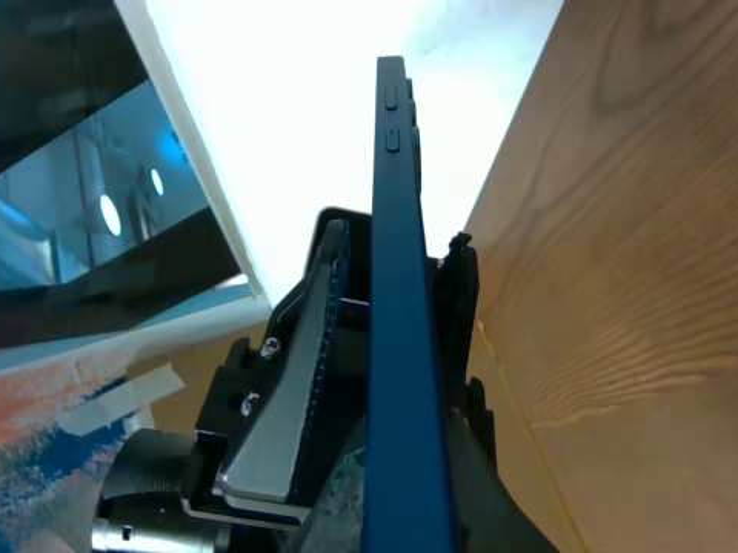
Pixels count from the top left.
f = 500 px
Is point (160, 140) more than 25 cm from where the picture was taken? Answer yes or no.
yes
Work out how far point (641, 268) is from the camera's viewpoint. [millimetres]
455 mm
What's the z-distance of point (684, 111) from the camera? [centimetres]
35.9 cm
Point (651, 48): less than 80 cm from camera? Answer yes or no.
yes
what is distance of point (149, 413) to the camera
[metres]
0.821 m
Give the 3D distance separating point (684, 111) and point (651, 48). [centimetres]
5.7 cm
